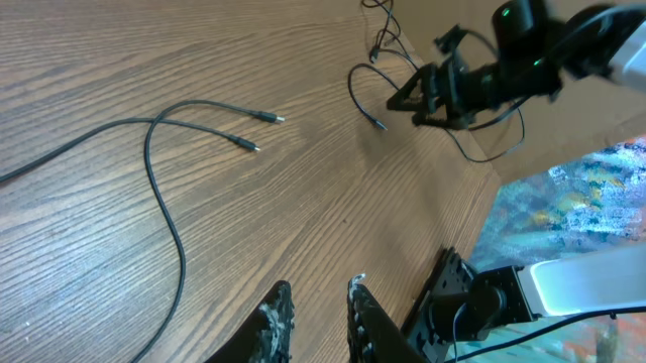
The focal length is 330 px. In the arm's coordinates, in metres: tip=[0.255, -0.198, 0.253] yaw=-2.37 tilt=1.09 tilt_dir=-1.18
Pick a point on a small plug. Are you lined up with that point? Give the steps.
Small plug: at (263, 116)
Spot straight below the gripper: (144, 338)
Error right in the image ≈ 0.080 m
Error up in the image ≈ 0.283 m
Image right, in the arm's axes = (cos(yaw), sin(yaw)) = (cos(-2.37), sin(-2.37)) = (-0.717, -0.697)
Image up, in the arm's axes = (-sin(yaw), cos(yaw)) = (0.697, -0.717)
Move = error right * image right + error up * image up = 0.080 * (-0.717, -0.697) + 0.283 * (0.697, -0.717) = (0.140, -0.259) m
Target = tip + move = (0.255, -0.198) + (0.140, -0.259) = (0.395, -0.457) m
Length of the move = sqrt(0.140^2 + (-0.259)^2) = 0.294 m
Lined up (within 0.02 m)? 0.294 >= 0.02, so no
